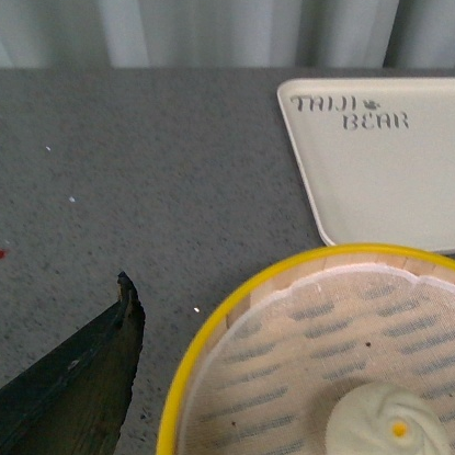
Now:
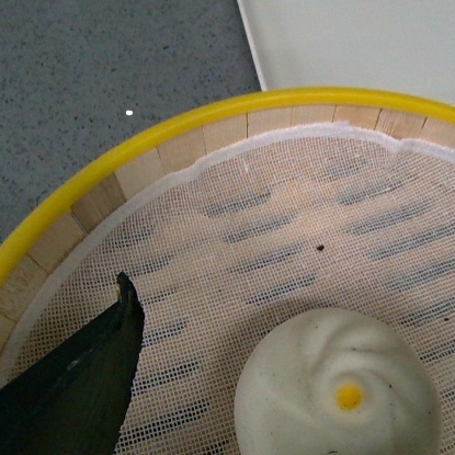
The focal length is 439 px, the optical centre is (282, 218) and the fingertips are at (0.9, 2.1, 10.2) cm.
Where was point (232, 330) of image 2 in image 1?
[315, 395]
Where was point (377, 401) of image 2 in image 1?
[414, 433]
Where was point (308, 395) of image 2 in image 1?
[376, 429]
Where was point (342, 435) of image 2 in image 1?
[396, 451]
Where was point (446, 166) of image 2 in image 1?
[448, 294]
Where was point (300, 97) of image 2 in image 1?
[357, 249]
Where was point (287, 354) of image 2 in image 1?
[359, 406]
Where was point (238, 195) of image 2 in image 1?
[314, 307]
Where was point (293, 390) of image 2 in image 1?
[366, 426]
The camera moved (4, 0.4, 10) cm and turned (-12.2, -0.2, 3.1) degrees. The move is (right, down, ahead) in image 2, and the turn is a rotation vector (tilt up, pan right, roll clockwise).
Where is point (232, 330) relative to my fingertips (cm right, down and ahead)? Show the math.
In image 1: (315, 395)
Lens distortion: small
With the camera's turn undone = (315, 395) rotated by (12.2, 0.2, -3.1) degrees = (321, 292)
Disparity in x = 321 − 232 = 89 px
Pixels from centre = 321 − 282 = 39 px
Depth = (focal length × move right − pixels from centre × move ahead) / disparity = (439 × 4 − 39 × 10) / 89 = (1756 − 390) / 89 = 1366 / 89 = 15.3 cm
Right of the camera = (x − centre x) × depth / focal length = (232 − 282) × 15.3 / 439 = -1.7 cm
Down from the camera = (y − centre y) × depth / focal length = (330 − 218) × 15.3 / 439 = 3.9 cm
Offset = (right, down, depth) − fingertips = (-1.7, 3.9, 15.3) − (0.9, 2.1, 10.2) = (-2.6, 1.8, 5.1) cm
Would closing now pinch that exact spot? no
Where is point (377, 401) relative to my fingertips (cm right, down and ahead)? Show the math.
In image 1: (414, 433)
Lens distortion: small
With the camera's turn undone = (414, 433) rotated by (12.2, 0.2, -3.1) degrees = (414, 320)
Disparity in y = 320 − 401 = -81 px
Pixels from centre = 320 − 218 = 102 px
Depth = (focal length × move down − pixels from centre × move ahead) / disparity = (439 × 0.4 − 102 × 10) / (-81) = (175.6 − 1020) / (-81) = -844.4 / (-81) = 10.4 cm
Right of the camera = (x − centre x) × depth / focal length = (377 − 282) × 10.4 / 439 = 2.3 cm
Down from the camera = (y − centre y) × depth / focal length = (401 − 218) × 10.4 / 439 = 4.3 cm
Offset = (right, down, depth) − fingertips = (2.3, 4.3, 10.4) − (0.9, 2.1, 10.2) = (1.4, 2.2, 0.2) cm
Would closing now pinch that exact spot? no
